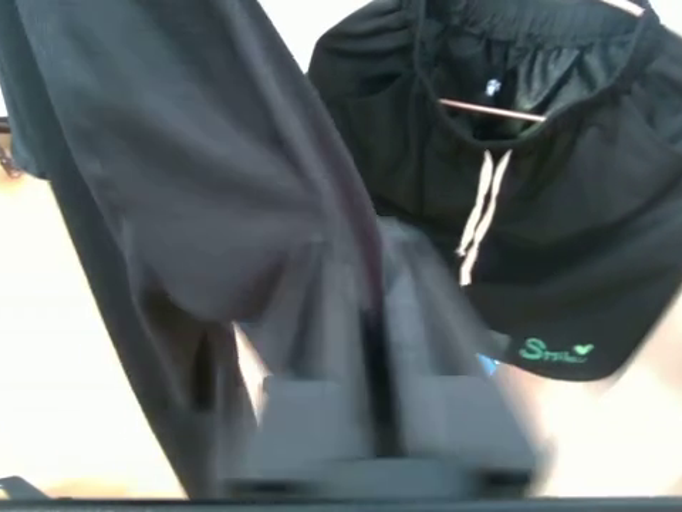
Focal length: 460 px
### The spot at (93, 396) — depth? (in cm) Round it. Number only.
109

### How much distance separates the camera from the spot at (58, 272)? (in cm) Round it. Number only.
141

### depth of the spot at (459, 218)
(in cm) Round it. Number only.
51

